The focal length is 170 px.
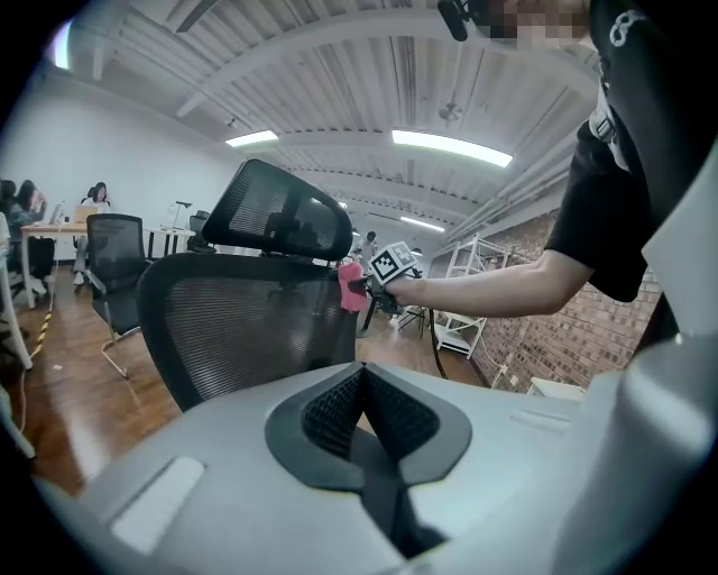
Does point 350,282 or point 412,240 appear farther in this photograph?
point 412,240

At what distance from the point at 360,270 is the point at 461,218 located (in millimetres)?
4023

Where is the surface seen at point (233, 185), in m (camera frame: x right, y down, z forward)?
(-0.185, -0.144, 0.192)

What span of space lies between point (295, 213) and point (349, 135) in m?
2.800

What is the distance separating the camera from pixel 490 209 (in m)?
2.320

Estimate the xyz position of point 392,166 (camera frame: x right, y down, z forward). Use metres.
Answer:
(0.597, -2.250, 2.826)

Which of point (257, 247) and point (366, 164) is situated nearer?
point (257, 247)

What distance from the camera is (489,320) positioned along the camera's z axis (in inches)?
85.26

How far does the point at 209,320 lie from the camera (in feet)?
0.683

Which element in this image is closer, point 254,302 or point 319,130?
point 254,302

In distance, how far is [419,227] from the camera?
15.129 ft

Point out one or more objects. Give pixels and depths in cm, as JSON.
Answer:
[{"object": "cloth", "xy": [350, 302], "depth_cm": 48.4}]

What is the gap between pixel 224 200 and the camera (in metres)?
0.191

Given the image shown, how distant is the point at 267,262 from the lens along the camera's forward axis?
311 millimetres

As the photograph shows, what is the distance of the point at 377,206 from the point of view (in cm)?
453.4

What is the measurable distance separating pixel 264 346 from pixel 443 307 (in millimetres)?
354

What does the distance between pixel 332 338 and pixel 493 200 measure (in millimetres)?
3047

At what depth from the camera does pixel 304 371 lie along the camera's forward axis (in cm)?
34.8
